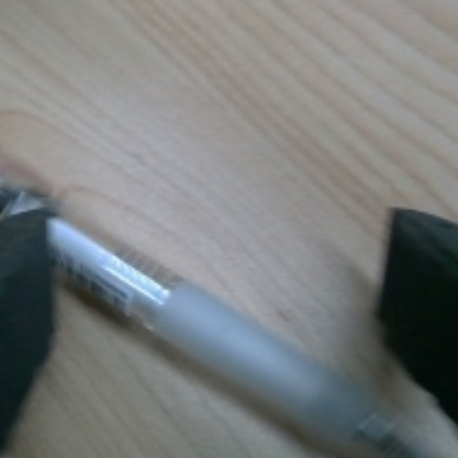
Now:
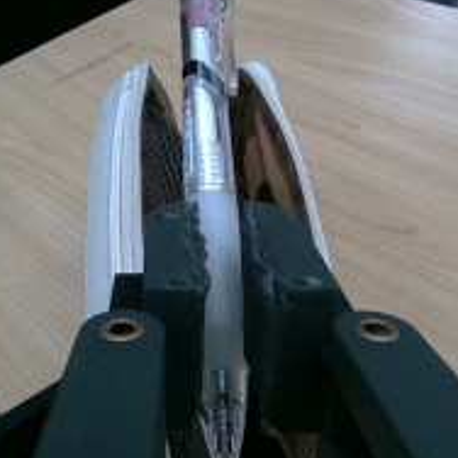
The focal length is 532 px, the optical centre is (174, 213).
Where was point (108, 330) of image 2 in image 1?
on the gripper
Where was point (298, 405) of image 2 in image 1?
on the gripper
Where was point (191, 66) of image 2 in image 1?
moved
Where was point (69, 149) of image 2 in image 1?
out of view
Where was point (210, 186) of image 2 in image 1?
moved
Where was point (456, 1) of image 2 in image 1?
out of view
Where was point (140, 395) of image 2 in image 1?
on the gripper
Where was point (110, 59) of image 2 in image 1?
out of view
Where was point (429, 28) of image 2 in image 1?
out of view
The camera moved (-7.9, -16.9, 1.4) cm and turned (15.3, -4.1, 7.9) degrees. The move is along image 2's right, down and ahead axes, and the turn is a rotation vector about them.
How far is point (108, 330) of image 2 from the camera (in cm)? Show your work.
Match in image 1: it moves with the camera, so can't triangulate
Depth by eye ≈ 7.1 cm
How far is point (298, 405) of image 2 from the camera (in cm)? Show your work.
Match in image 1: it moves with the camera, so can't triangulate
Depth by eye ≈ 8.0 cm
